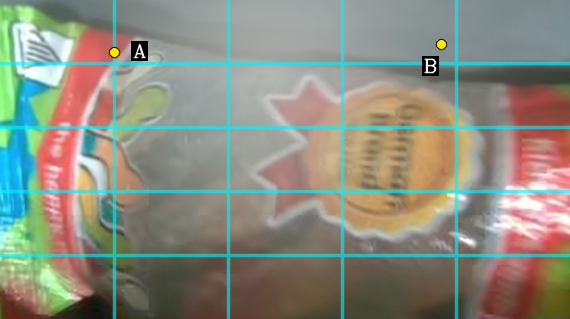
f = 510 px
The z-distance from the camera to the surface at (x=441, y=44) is 0.095 meters.
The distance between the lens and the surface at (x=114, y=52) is 0.097 meters.
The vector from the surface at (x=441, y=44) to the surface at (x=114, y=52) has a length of 0.062 meters.
